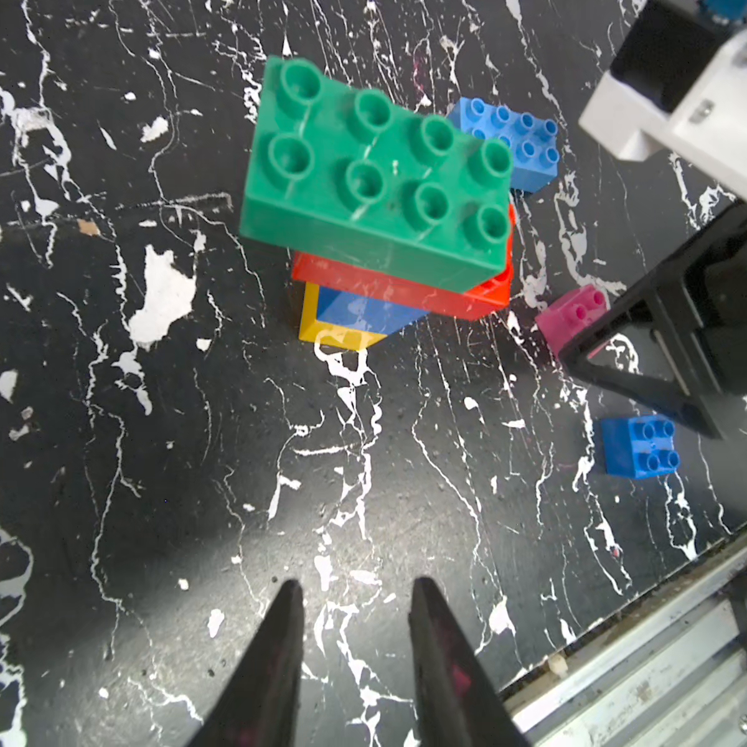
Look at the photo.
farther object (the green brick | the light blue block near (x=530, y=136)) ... the light blue block
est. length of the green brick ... 5.9 centimetres
